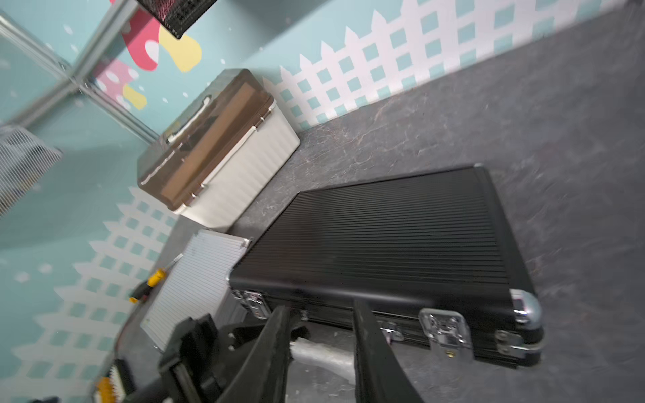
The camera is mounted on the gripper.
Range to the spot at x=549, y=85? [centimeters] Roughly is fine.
Approx. 35 centimeters.

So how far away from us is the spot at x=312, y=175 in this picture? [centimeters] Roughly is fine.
Approx. 52 centimeters.

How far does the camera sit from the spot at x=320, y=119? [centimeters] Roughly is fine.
Approx. 66 centimeters.

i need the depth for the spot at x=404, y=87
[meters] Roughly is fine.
Approx. 0.55 meters.

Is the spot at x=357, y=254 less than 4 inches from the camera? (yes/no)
No.

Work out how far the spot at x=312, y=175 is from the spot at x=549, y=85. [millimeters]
Approx. 426 millimeters.

